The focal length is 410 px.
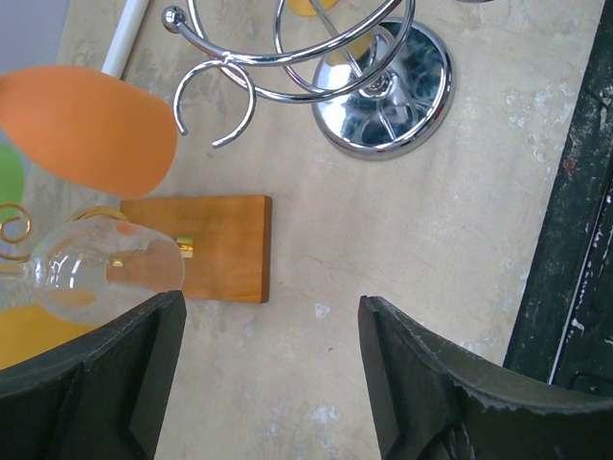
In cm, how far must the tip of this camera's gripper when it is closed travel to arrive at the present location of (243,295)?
31.4

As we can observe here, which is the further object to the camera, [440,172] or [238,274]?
[238,274]

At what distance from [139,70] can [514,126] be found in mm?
474

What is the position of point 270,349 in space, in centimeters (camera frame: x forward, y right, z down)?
(45.9, -4.0, 13.3)

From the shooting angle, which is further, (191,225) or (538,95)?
(191,225)

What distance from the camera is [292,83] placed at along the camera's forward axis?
0.48m

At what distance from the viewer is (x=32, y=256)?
0.756 ft

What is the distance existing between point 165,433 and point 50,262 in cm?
35.7

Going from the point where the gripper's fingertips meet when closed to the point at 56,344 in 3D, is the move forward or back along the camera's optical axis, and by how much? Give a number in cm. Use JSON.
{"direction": "forward", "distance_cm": 10.8}

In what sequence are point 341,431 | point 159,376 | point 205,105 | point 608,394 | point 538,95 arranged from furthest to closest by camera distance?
point 205,105 > point 341,431 > point 538,95 > point 608,394 > point 159,376

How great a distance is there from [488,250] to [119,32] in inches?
20.80

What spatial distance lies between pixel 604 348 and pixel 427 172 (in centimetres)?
21.3

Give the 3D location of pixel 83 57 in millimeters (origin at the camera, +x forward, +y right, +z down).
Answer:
(603, -334, -259)

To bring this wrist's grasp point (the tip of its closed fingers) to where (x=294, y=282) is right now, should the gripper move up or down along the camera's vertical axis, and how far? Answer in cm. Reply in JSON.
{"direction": "down", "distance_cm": 3.3}

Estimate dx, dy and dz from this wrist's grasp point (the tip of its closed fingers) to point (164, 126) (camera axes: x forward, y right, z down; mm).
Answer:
(147, -90, -100)

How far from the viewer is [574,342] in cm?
36.3

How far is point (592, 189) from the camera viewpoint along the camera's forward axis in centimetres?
36.9

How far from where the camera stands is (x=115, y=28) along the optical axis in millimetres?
585

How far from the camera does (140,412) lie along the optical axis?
0.346 feet

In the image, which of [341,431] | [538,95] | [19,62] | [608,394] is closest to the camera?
[608,394]

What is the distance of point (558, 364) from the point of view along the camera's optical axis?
14.39 inches

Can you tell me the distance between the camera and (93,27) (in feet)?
1.97

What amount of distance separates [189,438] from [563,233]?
457mm

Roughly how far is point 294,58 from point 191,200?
1.053 feet

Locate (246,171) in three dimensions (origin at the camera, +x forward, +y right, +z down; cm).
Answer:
(48.8, -7.1, -7.0)

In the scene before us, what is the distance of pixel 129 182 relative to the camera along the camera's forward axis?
0.29 meters
